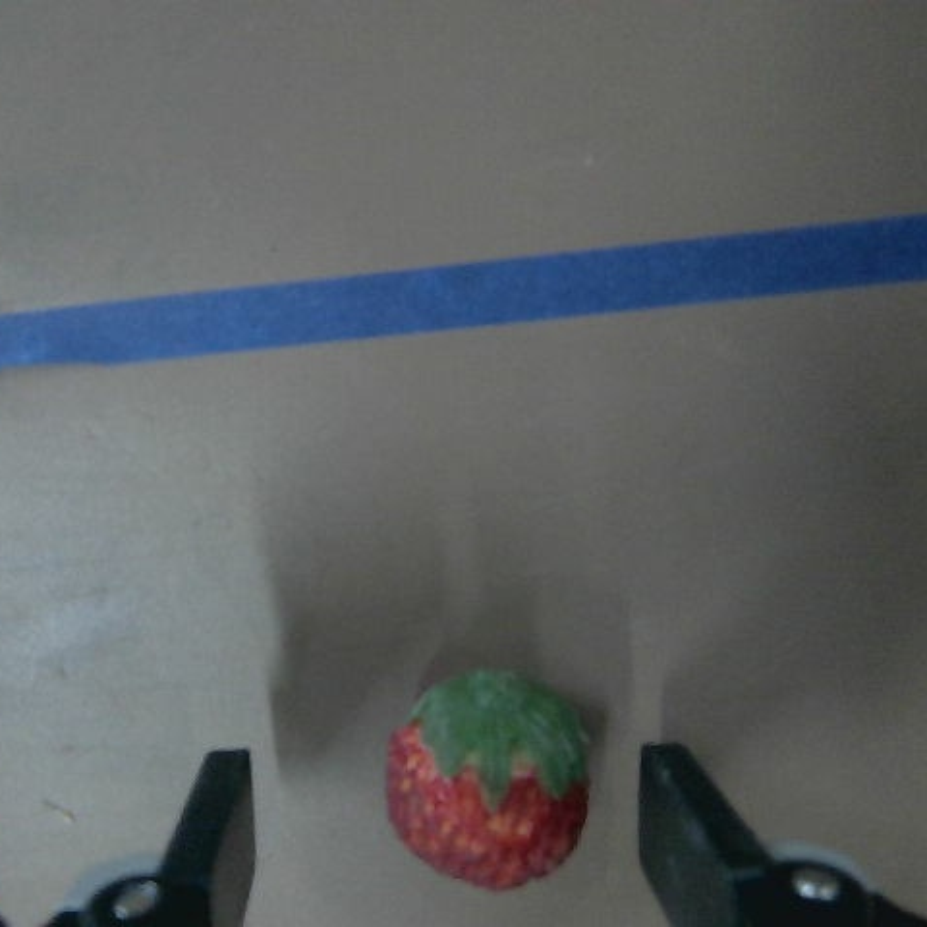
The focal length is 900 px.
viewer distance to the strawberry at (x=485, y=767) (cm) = 13.2
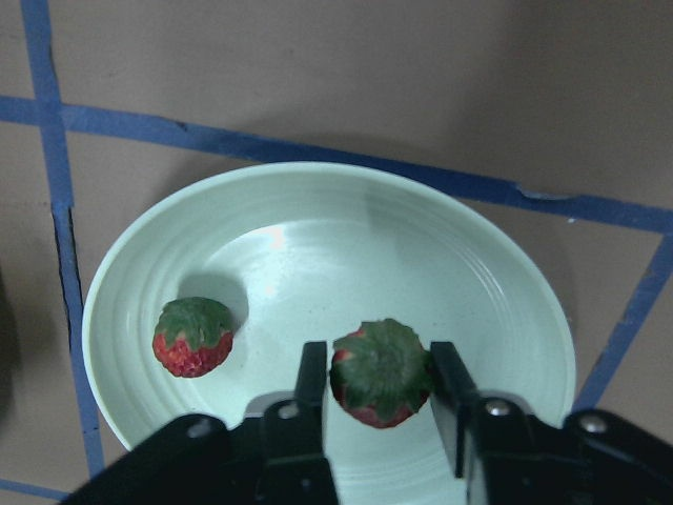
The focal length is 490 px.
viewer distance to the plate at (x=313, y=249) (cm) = 19.0
